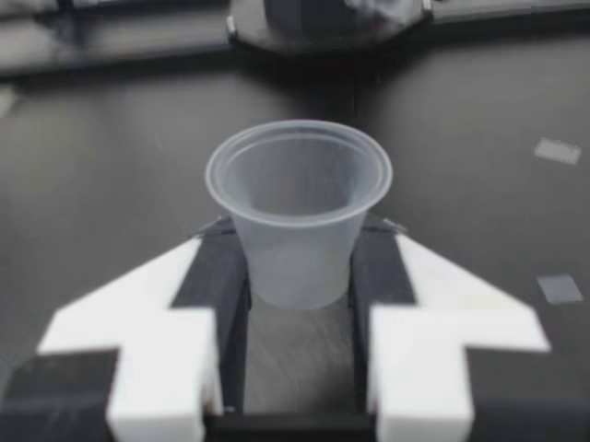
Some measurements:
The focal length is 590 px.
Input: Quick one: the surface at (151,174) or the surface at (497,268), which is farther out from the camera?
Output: the surface at (151,174)
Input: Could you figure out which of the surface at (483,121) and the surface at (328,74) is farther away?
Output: the surface at (328,74)
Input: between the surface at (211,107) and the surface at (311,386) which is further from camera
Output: the surface at (211,107)
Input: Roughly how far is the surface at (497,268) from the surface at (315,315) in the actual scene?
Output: around 4.1 inches
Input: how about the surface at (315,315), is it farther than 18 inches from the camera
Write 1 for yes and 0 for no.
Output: 0
